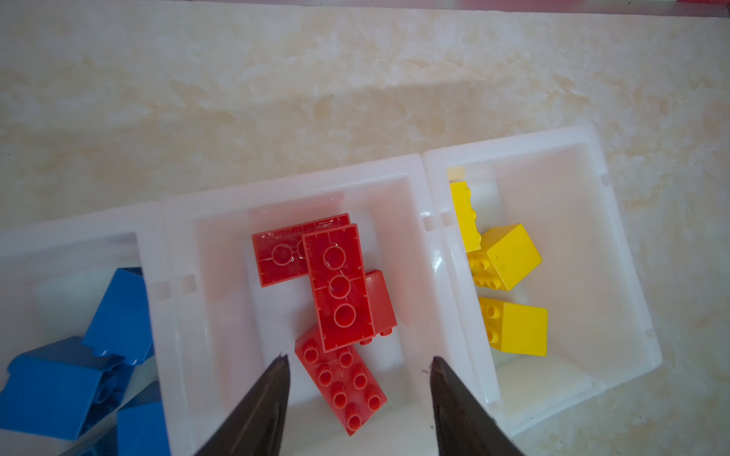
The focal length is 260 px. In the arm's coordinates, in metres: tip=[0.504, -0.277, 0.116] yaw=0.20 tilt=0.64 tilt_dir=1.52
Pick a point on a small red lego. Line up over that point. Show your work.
Small red lego: at (338, 371)
Spot straight below the gripper: (339, 332)
Error right in the picture ≈ 0.002 m
Error up in the picture ≈ -0.028 m
Picture right, in the arm's axes = (cos(yaw), sin(yaw)) = (cos(0.20), sin(0.20)) = (0.980, 0.199)
Picture up, in the arm's axes = (-sin(yaw), cos(yaw)) = (-0.199, 0.980)
Move = error right · picture right + error up · picture up = 0.002 · (0.980, 0.199) + (-0.028) · (-0.199, 0.980) = (0.008, -0.027) m
New position = tip + move = (0.504, -0.277) + (0.008, -0.027) = (0.512, -0.304) m
Distance to move = √(0.008² + (-0.027)²) = 0.028 m
Already lined up (within 0.02 m)? 0.028 ≥ 0.02, so no
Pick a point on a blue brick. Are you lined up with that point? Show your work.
Blue brick: at (140, 417)
Spot straight below the gripper: (339, 332)
Error right in the picture ≈ -0.102 m
Error up in the picture ≈ -0.037 m
Picture right, in the arm's axes = (cos(yaw), sin(yaw)) = (cos(0.20), sin(0.20)) = (0.980, 0.199)
Picture up, in the arm's axes = (-sin(yaw), cos(yaw)) = (-0.199, 0.980)
Move = error right · picture right + error up · picture up = -0.102 · (0.980, 0.199) + (-0.037) · (-0.199, 0.980) = (-0.093, -0.057) m
New position = tip + move = (0.504, -0.277) + (-0.093, -0.057) = (0.411, -0.334) m
Distance to move = √((-0.093)² + (-0.057)²) = 0.109 m
Lined up (within 0.02 m)? 0.109 ≥ 0.02, so no
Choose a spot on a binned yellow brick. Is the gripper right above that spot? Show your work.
Binned yellow brick: at (515, 323)
Spot straight below the gripper: (339, 332)
Error right in the picture ≈ 0.129 m
Error up in the picture ≈ -0.003 m
Picture right, in the arm's axes = (cos(yaw), sin(yaw)) = (cos(0.20), sin(0.20)) = (0.980, 0.199)
Picture up, in the arm's axes = (-sin(yaw), cos(yaw)) = (-0.199, 0.980)
Move = error right · picture right + error up · picture up = 0.129 · (0.980, 0.199) + (-0.003) · (-0.199, 0.980) = (0.127, 0.023) m
New position = tip + move = (0.504, -0.277) + (0.127, 0.023) = (0.631, -0.254) m
Distance to move = √(0.127² + 0.023²) = 0.129 m
Lined up (within 0.02 m)? 0.129 ≥ 0.02, so no
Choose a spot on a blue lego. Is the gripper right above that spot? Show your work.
Blue lego: at (67, 387)
Spot straight below the gripper: (339, 332)
Error right in the picture ≈ -0.138 m
Error up in the picture ≈ -0.021 m
Picture right, in the arm's axes = (cos(yaw), sin(yaw)) = (cos(0.20), sin(0.20)) = (0.980, 0.199)
Picture up, in the arm's axes = (-sin(yaw), cos(yaw)) = (-0.199, 0.980)
Move = error right · picture right + error up · picture up = -0.138 · (0.980, 0.199) + (-0.021) · (-0.199, 0.980) = (-0.131, -0.048) m
New position = tip + move = (0.504, -0.277) + (-0.131, -0.048) = (0.373, -0.325) m
Distance to move = √((-0.131)² + (-0.048)²) = 0.140 m
Lined up (within 0.02 m)? 0.140 ≥ 0.02, so no
